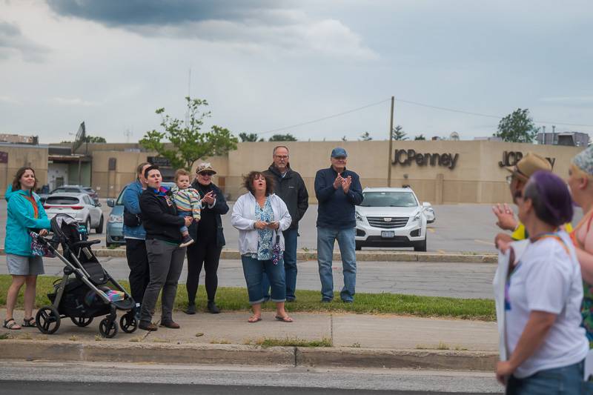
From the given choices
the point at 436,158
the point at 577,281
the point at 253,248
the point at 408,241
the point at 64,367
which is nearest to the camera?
the point at 577,281

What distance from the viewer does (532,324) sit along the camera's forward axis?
3393 mm

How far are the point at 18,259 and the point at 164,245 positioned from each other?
1707 mm

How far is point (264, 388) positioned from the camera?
701 cm

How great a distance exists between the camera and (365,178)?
71.8m

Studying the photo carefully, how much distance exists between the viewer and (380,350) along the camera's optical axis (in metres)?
7.89

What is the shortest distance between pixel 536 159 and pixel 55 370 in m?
5.46

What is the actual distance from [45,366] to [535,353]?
574cm

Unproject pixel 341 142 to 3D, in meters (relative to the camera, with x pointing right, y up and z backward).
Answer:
(4.28, 5.23, -72.62)

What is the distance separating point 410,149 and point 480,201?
7.98 metres

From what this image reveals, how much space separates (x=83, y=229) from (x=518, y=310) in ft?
20.8

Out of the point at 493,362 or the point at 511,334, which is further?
the point at 493,362

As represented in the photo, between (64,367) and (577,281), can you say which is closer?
(577,281)

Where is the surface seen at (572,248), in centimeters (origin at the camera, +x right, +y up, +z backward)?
(127, -24, -351)

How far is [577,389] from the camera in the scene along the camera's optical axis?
3.51 meters

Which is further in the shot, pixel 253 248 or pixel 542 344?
pixel 253 248

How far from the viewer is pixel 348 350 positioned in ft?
25.8

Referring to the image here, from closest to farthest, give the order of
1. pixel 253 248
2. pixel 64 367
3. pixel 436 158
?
pixel 64 367, pixel 253 248, pixel 436 158

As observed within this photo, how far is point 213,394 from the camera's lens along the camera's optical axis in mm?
6758

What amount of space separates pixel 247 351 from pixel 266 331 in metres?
0.82

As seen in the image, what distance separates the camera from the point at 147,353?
7.98 meters

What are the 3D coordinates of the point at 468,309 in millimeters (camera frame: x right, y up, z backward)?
(2250, -1468, -9984)

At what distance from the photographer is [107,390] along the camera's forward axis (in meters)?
6.84
